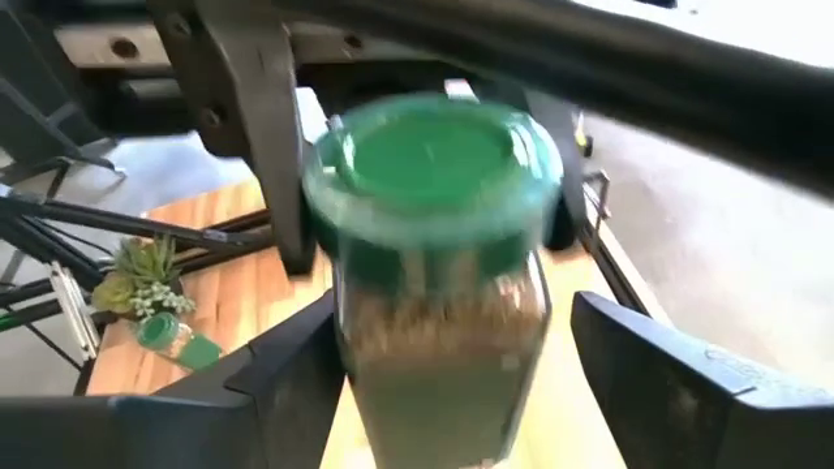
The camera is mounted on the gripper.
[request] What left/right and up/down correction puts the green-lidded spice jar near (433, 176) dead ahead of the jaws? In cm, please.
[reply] Move 0.9 cm to the left and 4.1 cm up to align with the green-lidded spice jar near (433, 176).
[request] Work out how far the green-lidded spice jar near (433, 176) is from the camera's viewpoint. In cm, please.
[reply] The green-lidded spice jar near (433, 176) sits about 6.8 cm away.
